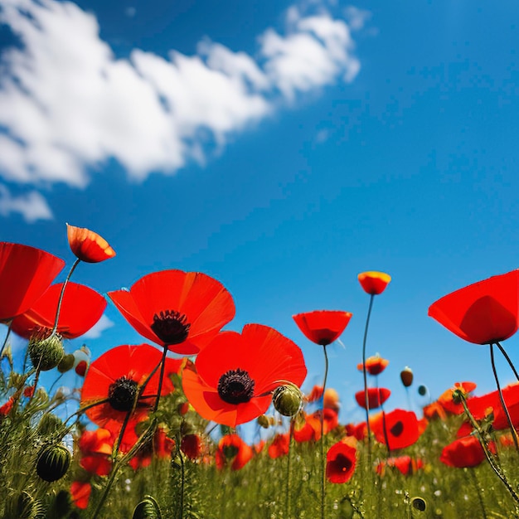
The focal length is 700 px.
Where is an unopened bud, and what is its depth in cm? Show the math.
Position in the image: (46, 351)
Edges: (34, 366), (58, 335)
Size in the image = sqrt((58 - 34)^2 + (366 - 335)^2) = 39 px
Actual size: about 2.1 cm
Depth = focal length * actual size / size in the image = 700 * 2.1 / 39 = 37.7 cm
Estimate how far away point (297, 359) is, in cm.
44.1
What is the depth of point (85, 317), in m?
0.418
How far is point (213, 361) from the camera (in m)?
0.443
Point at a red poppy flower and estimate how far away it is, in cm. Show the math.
Position in the image: (176, 308)
Edges: (109, 297), (234, 315)
Size in the image = sqrt((234 - 109)^2 + (315 - 297)^2) = 126 px
Actual size: about 7.5 cm
Depth = focal length * actual size / size in the image = 700 * 7.5 / 126 = 41.7 cm
